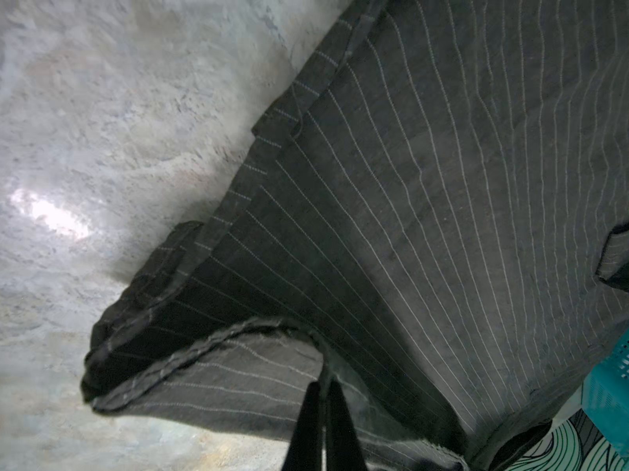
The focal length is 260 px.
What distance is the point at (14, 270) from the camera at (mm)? 110
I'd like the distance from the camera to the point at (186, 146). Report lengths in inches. 4.4
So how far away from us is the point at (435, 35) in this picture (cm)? 12.0
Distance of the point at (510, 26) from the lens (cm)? 13.2
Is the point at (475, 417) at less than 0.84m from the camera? yep
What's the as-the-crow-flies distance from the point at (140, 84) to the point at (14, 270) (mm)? 88
